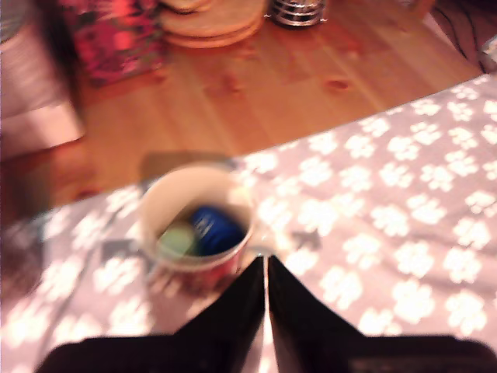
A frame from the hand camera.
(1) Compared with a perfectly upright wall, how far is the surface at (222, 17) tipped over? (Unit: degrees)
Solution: roughly 85 deg
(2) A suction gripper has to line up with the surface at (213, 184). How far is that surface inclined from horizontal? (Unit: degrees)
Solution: roughly 81 deg
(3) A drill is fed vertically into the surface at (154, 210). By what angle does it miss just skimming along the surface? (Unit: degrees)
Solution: roughly 8 deg
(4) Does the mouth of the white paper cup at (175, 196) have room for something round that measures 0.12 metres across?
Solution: no
